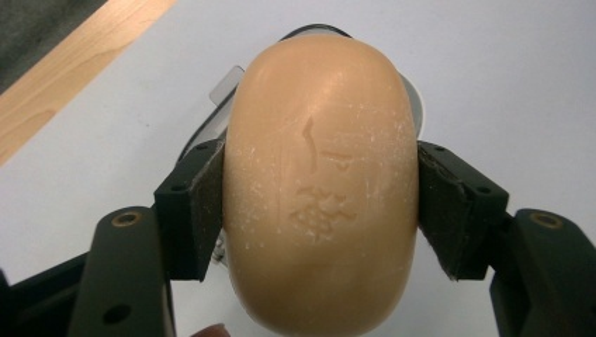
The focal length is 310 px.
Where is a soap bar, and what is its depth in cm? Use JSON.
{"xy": [321, 162], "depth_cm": 7.9}
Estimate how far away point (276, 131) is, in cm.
8.3
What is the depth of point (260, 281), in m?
0.08
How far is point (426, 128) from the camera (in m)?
0.20
